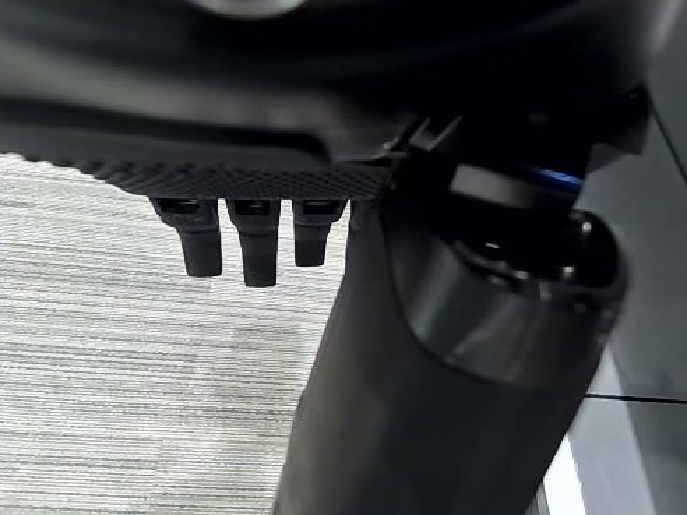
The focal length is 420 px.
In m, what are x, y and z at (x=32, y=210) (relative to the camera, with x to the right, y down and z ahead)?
(-0.483, -0.074, 0.635)

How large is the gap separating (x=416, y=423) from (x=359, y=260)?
3.1 cm

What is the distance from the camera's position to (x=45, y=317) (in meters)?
0.579

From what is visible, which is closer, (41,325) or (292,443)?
(292,443)

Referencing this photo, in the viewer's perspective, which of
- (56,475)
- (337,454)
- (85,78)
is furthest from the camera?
(56,475)

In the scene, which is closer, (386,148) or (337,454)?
(386,148)

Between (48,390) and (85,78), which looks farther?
(48,390)

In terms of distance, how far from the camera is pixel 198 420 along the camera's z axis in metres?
0.556

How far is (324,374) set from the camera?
3.76 inches

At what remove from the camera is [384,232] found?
0.074 meters

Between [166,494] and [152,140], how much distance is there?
0.582 m

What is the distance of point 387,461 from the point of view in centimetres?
8.4

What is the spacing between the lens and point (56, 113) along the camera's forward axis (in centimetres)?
5.8

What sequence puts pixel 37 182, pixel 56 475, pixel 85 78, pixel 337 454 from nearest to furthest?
pixel 85 78 < pixel 337 454 < pixel 56 475 < pixel 37 182

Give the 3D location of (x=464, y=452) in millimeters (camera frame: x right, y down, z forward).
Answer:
(21, 34, 76)

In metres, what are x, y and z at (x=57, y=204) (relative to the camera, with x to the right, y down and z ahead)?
(-0.448, -0.083, 0.643)

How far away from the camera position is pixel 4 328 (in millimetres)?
566

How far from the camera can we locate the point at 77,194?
653 mm

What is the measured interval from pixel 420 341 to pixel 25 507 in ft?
2.109

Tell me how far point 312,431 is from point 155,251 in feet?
1.986

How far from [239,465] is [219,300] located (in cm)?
22.1

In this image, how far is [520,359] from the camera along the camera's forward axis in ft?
0.218
